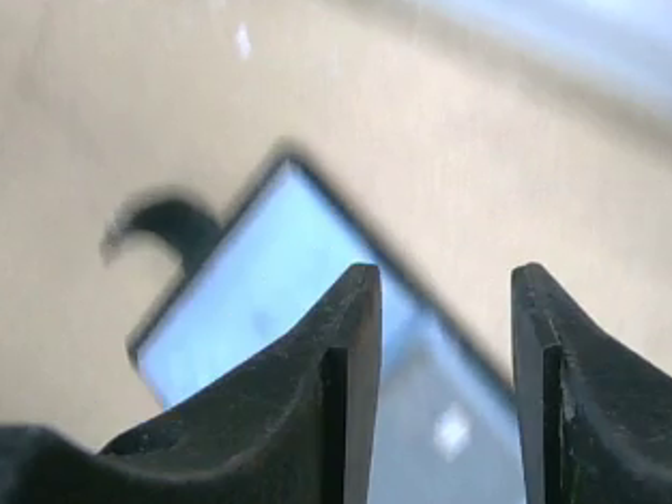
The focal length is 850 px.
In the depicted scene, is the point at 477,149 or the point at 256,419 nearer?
the point at 256,419

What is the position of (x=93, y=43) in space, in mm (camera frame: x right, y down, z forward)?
(-93, -81, 335)

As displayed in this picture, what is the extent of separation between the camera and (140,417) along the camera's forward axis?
329 mm

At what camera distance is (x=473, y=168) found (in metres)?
0.26

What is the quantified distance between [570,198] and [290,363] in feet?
0.53

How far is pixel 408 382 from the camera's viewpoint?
0.857ft

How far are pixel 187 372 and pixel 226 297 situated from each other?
3.2 cm

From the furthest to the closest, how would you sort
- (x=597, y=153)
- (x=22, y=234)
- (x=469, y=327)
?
(x=22, y=234)
(x=469, y=327)
(x=597, y=153)

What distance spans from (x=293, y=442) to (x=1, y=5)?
1.102ft

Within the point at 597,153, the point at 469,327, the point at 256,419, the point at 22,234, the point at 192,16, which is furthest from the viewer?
the point at 22,234

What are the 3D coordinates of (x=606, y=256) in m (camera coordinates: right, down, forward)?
(0.078, 0.001, 0.237)

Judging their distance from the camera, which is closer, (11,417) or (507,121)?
(507,121)

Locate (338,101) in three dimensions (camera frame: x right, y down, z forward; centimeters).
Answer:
(0.1, -5.0, 28.0)

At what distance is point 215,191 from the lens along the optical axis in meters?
0.31

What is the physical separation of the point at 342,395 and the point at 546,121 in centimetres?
17.1

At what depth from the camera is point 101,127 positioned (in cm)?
33.4

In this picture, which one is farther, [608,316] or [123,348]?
[123,348]

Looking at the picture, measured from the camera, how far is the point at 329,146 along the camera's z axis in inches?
11.14

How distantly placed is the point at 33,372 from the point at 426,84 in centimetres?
20.1

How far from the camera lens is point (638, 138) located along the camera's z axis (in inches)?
9.06

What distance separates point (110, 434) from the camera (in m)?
0.34

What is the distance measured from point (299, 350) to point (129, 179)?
23.8 cm

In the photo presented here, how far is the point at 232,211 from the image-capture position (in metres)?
0.30
